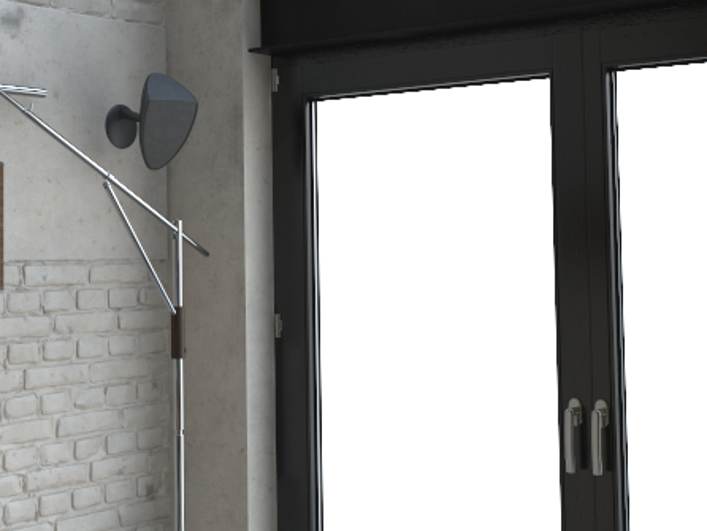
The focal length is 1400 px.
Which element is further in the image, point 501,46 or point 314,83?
point 314,83

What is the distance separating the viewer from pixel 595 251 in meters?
3.94

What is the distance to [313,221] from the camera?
14.9ft

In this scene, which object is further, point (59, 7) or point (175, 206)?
point (175, 206)

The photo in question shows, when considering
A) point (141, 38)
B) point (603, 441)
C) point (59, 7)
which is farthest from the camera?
point (141, 38)

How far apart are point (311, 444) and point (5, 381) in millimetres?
996

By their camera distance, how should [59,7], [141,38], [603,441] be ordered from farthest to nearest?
[141,38]
[59,7]
[603,441]

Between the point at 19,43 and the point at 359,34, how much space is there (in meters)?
1.03

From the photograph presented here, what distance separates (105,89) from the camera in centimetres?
448

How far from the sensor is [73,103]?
4372 millimetres

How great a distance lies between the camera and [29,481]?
4227 mm

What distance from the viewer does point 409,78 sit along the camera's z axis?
4290 millimetres

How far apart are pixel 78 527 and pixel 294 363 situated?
0.84 m

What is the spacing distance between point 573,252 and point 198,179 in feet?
4.37

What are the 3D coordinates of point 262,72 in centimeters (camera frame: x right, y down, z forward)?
(-30, -64, 459)

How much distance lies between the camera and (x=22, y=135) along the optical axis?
421cm

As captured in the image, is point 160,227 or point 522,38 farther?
point 160,227

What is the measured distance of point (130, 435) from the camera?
4572 millimetres

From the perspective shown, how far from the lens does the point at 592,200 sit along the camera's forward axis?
3.94 metres

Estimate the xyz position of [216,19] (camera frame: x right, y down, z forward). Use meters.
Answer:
(-0.45, -0.81, 4.58)

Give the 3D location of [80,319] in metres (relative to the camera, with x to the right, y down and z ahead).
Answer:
(-0.85, 0.17, 4.39)

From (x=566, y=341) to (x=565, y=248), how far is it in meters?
0.26

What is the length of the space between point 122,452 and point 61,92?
3.84 ft
